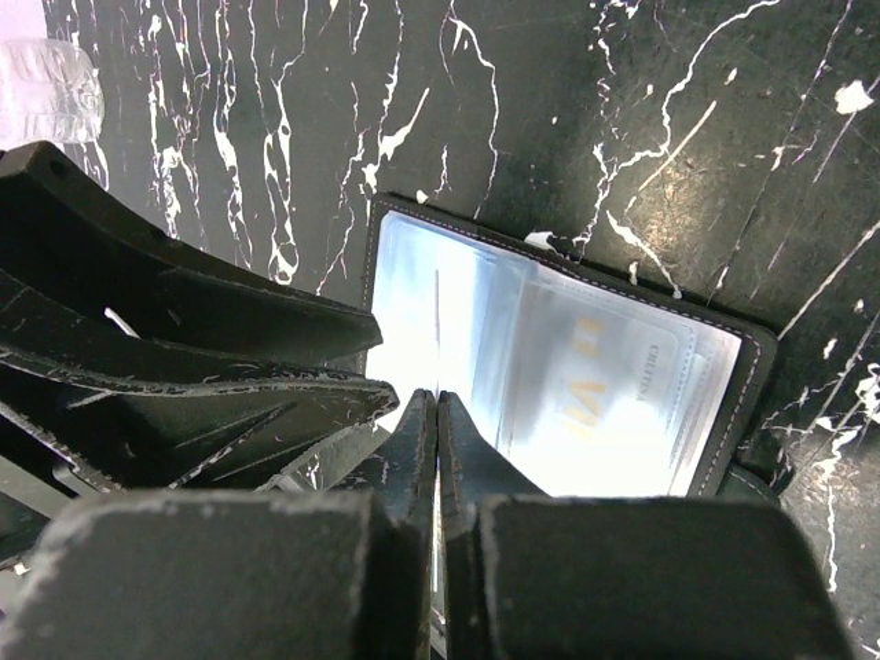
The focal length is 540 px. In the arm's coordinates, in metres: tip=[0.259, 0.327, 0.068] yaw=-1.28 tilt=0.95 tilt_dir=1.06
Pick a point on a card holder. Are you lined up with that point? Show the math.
Card holder: at (612, 388)
Where the gripper would land if it went straight down: (542, 365)
Error right in the image ≈ 0.027 m
Error up in the image ≈ -0.002 m
Image right, in the arm's axes = (cos(yaw), sin(yaw)) = (cos(-1.28), sin(-1.28)) = (0.287, -0.958)
Image up, in the arm's axes = (-sin(yaw), cos(yaw)) = (0.958, 0.287)
Move = error right · image right + error up · image up = 0.027 · (0.287, -0.958) + (-0.002) · (0.958, 0.287) = (0.006, -0.026) m
New position = tip + move = (0.259, 0.327) + (0.006, -0.026) = (0.265, 0.301) m
Length of the move = √(0.006² + (-0.026)²) = 0.027 m
Lined up (within 0.02 m)? 0.027 ≥ 0.02, so no
